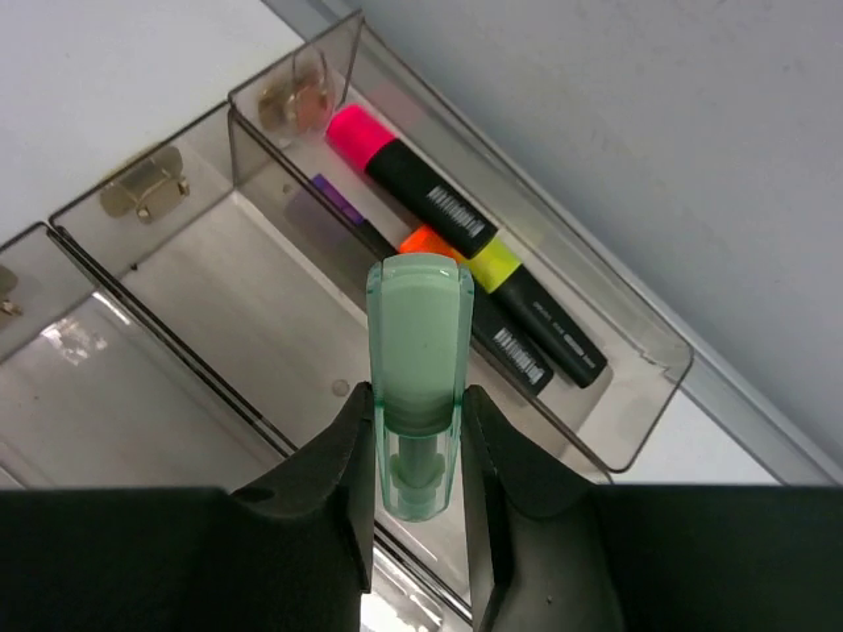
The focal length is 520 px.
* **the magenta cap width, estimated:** 31 millimetres.
